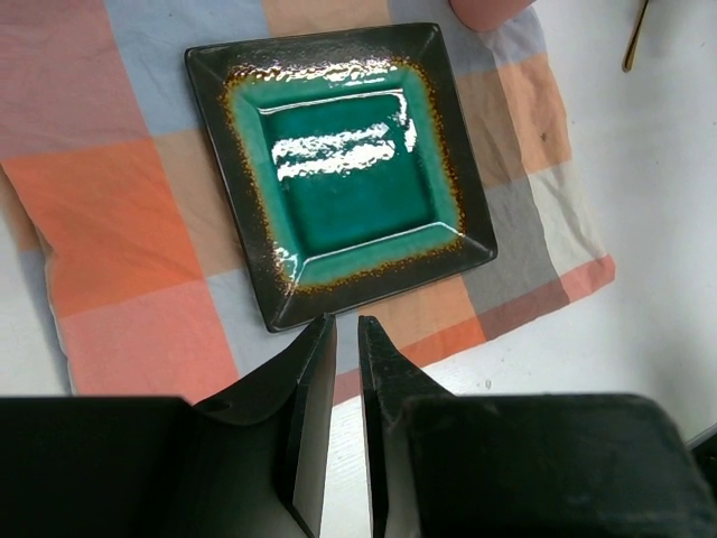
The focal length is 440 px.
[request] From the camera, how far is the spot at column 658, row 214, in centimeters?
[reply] 48.2 cm
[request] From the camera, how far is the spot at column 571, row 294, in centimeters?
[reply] 42.6 cm
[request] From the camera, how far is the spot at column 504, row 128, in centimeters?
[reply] 40.1 cm
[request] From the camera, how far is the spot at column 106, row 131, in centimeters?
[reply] 28.9 cm
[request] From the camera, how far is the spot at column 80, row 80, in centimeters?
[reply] 28.4 cm
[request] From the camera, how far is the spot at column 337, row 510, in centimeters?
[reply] 34.4 cm
